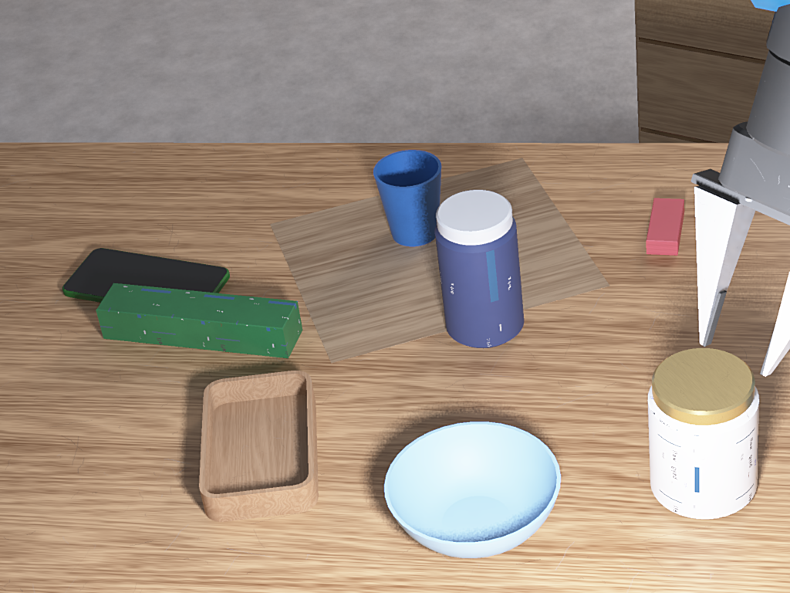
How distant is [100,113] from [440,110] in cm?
67.4

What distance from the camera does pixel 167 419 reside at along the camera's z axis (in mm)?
1620

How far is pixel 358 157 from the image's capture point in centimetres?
192.7

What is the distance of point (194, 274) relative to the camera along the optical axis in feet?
5.83

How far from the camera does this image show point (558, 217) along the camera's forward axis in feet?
5.90

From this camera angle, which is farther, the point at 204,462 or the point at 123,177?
the point at 123,177

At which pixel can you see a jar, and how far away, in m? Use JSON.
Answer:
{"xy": [703, 433], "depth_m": 1.387}

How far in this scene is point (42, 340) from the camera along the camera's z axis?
173.3 centimetres

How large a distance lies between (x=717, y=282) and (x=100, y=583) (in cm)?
62.1

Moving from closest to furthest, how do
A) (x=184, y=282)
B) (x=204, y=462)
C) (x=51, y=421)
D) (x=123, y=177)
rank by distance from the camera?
1. (x=204, y=462)
2. (x=51, y=421)
3. (x=184, y=282)
4. (x=123, y=177)

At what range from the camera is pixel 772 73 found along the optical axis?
1027 millimetres

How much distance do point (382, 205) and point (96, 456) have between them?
43.3 centimetres

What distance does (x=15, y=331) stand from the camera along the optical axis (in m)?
1.75

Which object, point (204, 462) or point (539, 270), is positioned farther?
point (539, 270)

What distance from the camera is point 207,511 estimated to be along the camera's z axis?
1509 millimetres

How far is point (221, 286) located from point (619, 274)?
0.39 meters

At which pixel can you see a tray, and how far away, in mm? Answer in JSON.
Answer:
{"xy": [258, 446], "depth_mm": 1573}

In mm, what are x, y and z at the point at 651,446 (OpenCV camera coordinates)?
(207, 121, 1441)

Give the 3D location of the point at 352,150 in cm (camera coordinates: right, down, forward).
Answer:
(-4.6, -15.8, 193.9)
